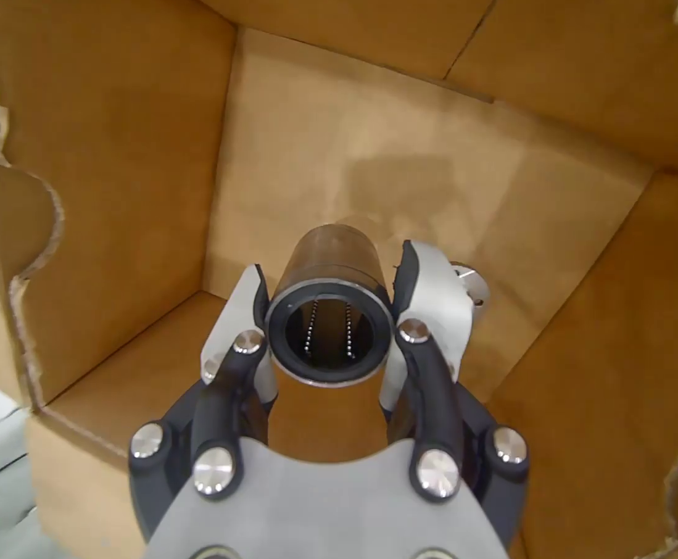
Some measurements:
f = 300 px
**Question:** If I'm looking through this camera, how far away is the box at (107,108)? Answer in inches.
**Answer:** 5.0 inches.

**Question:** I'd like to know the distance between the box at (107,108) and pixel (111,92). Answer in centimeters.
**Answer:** 0.8 centimeters.

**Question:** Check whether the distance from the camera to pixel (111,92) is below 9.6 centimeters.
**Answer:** No.

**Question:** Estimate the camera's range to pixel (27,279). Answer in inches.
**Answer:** 4.8 inches.

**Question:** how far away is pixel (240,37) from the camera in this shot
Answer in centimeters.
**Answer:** 18.8 centimeters.

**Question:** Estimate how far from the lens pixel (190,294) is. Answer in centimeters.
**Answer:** 26.5 centimeters.

